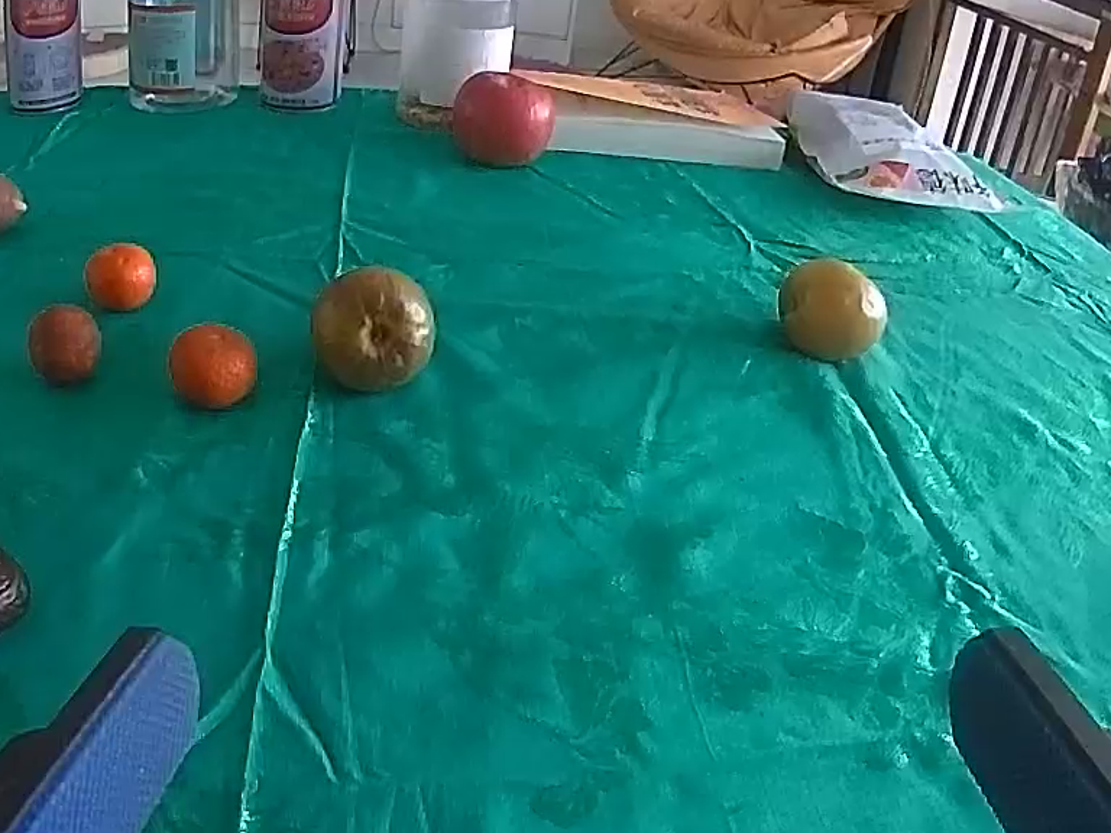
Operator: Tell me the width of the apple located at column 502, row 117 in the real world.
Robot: ~0.069 metres
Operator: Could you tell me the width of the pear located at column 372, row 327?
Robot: ~0.047 metres
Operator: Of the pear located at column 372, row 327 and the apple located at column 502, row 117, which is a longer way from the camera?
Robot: the apple
